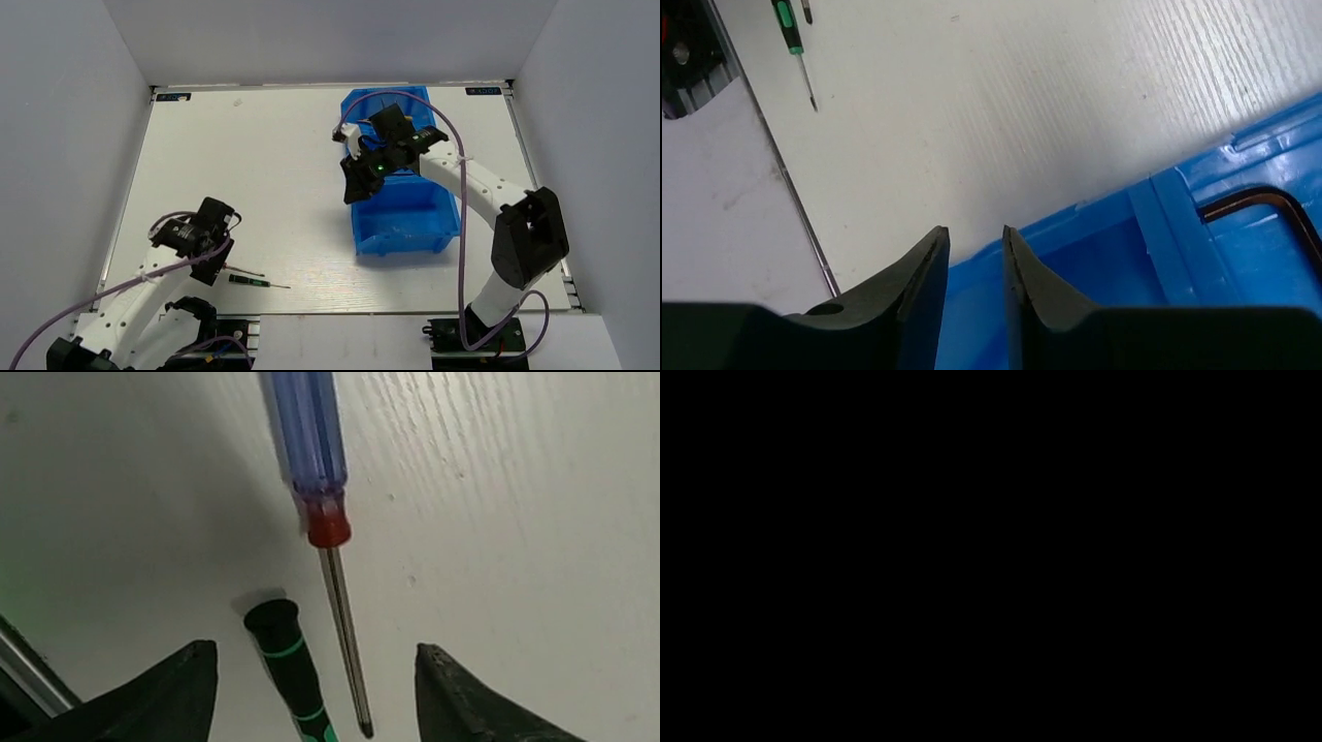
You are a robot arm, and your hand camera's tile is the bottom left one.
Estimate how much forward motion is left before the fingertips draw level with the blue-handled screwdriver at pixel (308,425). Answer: approximately 6.6 cm
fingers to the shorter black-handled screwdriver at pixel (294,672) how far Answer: approximately 6.3 cm
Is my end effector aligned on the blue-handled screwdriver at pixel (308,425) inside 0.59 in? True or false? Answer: false
